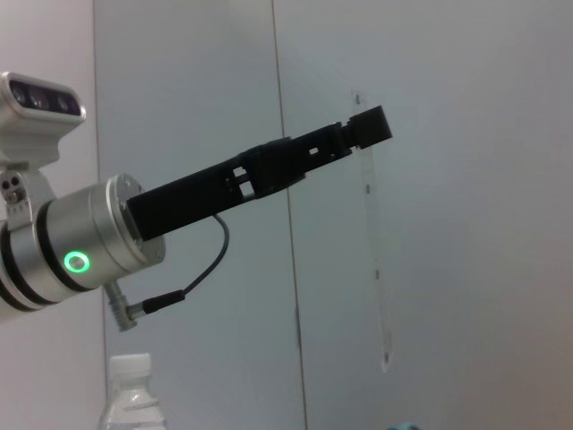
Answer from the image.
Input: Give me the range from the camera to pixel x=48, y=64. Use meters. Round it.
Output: Roughly 0.92 meters.
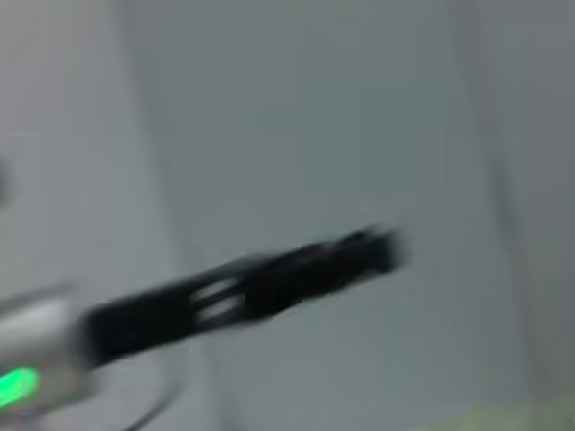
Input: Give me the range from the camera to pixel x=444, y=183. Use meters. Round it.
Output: Roughly 0.72 meters.
